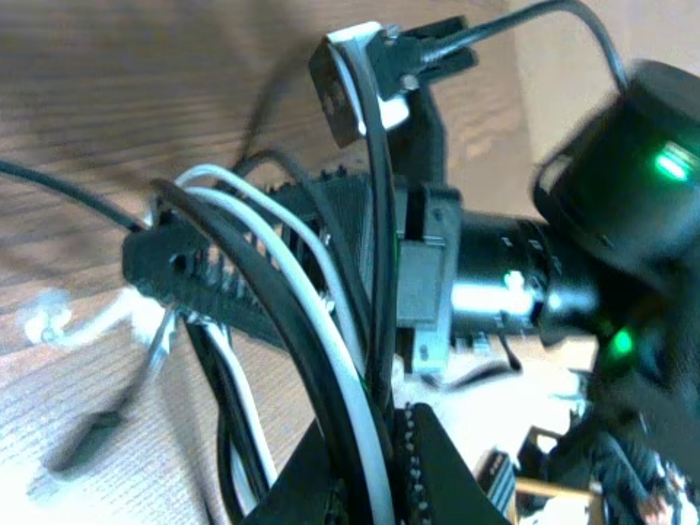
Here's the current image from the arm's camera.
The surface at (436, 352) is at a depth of 16 centimetres.
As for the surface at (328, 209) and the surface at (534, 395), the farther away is the surface at (534, 395).
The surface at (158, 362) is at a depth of 28 centimetres.
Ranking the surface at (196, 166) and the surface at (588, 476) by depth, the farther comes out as the surface at (588, 476).
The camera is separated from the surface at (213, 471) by 30 centimetres.
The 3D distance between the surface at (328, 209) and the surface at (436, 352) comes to 6 centimetres.
